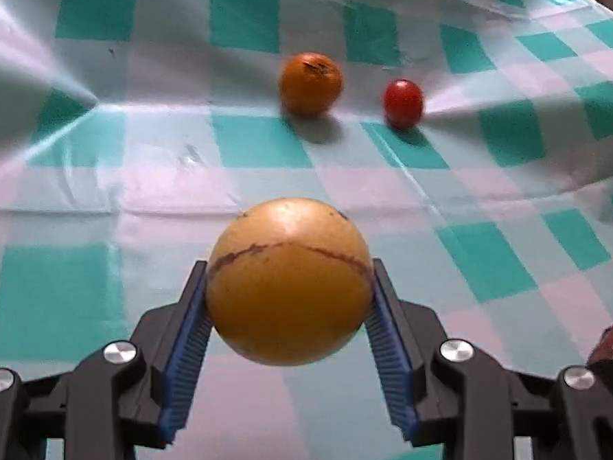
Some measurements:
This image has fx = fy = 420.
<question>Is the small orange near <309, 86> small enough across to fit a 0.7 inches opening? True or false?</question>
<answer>False</answer>
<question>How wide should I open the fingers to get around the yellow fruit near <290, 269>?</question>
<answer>Roughly 1.5 inches</answer>
